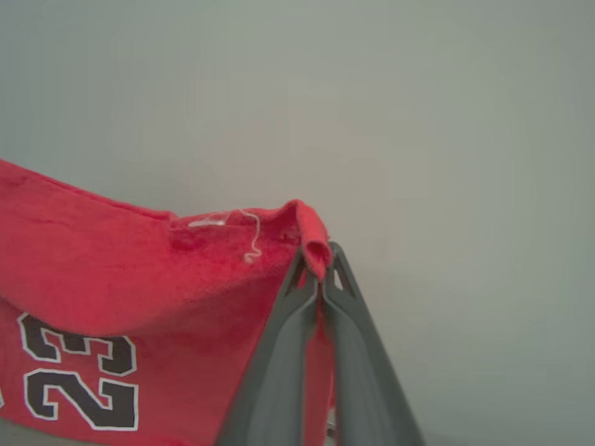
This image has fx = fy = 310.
At what distance from the camera does pixel (286, 110) appear?
around 25.5 cm
Can the camera see the garment right now?
yes
